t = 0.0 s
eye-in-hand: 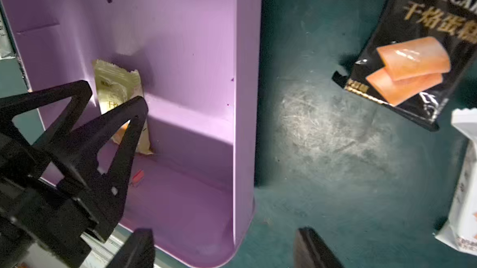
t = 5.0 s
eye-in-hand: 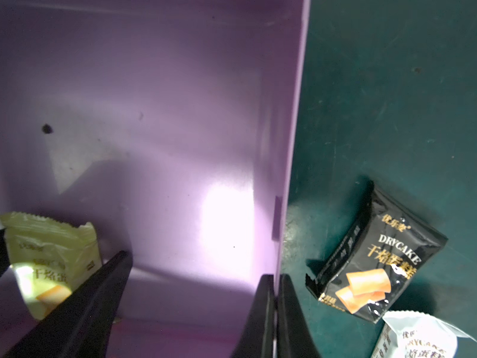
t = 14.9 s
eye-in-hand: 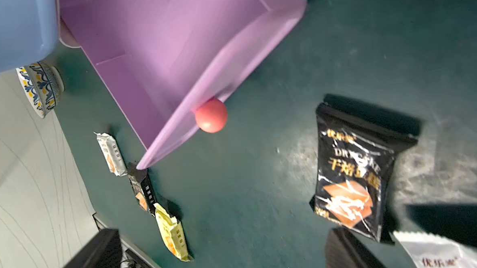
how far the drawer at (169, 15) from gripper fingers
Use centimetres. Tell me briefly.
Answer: 19.3 centimeters from the fingertips.
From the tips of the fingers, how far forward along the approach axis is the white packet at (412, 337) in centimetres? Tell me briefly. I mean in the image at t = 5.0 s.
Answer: About 1.2 centimeters along the axis.
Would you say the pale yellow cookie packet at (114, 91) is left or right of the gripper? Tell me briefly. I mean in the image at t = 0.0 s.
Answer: My answer: left.
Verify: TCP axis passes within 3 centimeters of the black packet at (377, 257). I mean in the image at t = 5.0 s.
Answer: No.
